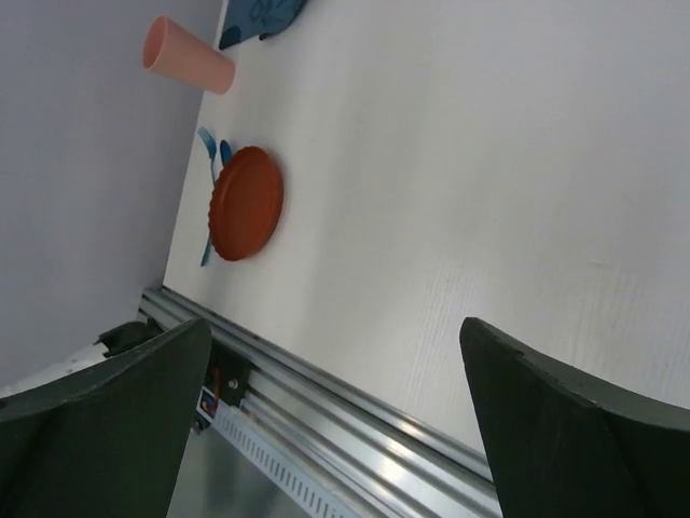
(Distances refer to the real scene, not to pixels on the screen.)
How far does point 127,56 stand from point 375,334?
0.696m

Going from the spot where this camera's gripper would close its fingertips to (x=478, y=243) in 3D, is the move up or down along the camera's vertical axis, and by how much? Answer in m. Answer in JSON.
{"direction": "up", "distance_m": 0.037}

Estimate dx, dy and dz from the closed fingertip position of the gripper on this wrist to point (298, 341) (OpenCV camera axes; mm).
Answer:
(-54, 78, 377)

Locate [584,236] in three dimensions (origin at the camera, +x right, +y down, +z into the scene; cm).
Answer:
(18.1, -1.9, 31.7)

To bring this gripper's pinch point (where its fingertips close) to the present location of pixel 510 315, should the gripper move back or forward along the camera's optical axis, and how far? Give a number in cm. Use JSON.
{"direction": "forward", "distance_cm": 20.0}

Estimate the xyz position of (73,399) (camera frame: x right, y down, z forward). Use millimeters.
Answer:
(-49, 25, 75)

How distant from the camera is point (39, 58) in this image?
676mm

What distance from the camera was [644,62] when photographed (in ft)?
0.992

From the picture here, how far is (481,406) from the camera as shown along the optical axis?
0.417 ft

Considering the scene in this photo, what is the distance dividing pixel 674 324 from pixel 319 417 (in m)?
0.350

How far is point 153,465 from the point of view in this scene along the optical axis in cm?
10.3

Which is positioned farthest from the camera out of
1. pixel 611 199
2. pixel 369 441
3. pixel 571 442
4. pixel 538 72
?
pixel 369 441

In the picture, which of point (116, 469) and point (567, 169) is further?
point (567, 169)

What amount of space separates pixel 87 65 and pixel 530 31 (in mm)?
719

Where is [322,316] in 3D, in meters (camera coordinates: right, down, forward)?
(-0.026, 0.064, 0.501)

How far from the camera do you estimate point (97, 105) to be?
0.744 m

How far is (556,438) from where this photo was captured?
0.275 feet

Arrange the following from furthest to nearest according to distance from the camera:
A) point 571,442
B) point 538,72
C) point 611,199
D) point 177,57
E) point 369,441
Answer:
point 177,57 → point 369,441 → point 538,72 → point 611,199 → point 571,442

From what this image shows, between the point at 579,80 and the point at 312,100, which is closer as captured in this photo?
the point at 579,80

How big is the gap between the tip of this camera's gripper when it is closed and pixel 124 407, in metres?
0.075

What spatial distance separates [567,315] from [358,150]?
0.939 ft

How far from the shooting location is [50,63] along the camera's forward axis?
686mm

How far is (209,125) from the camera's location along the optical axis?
0.758 m

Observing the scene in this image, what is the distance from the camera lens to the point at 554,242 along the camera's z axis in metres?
0.331

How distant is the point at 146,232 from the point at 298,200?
1.456ft

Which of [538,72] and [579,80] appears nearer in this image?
[579,80]

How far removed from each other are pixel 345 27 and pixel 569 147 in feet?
1.111
